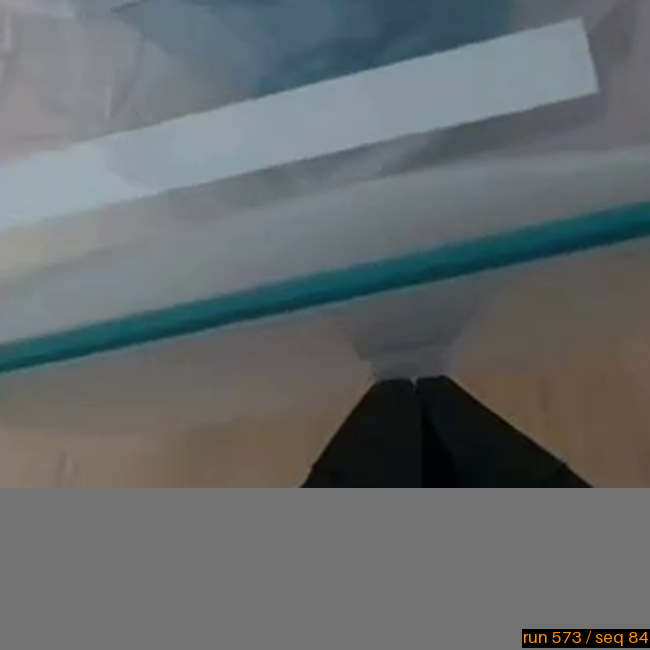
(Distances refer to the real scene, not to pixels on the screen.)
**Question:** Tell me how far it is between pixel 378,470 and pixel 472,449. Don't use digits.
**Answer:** one centimetre

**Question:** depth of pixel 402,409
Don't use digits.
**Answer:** nine centimetres

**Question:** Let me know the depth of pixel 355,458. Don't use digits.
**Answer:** eight centimetres

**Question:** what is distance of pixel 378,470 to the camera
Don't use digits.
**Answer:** seven centimetres

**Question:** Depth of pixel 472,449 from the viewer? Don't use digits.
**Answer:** eight centimetres

